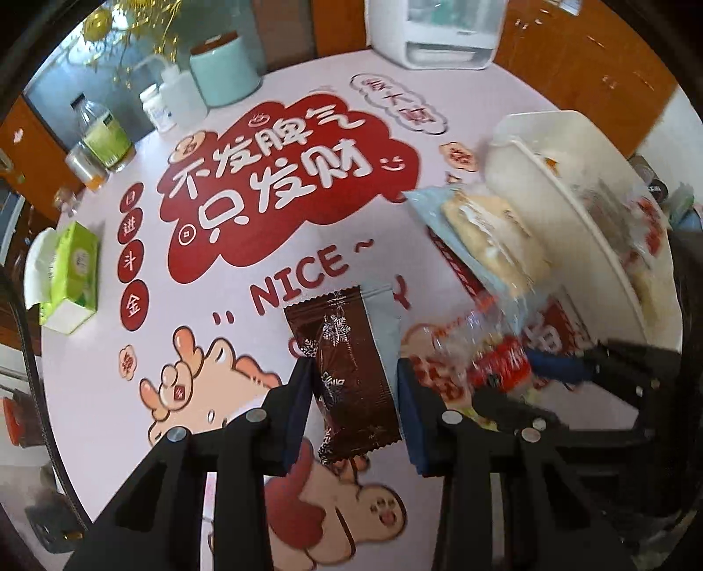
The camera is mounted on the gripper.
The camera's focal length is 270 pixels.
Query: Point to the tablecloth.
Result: (220,272)
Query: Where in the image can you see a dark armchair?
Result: I can't answer that: there isn't a dark armchair in the photo.
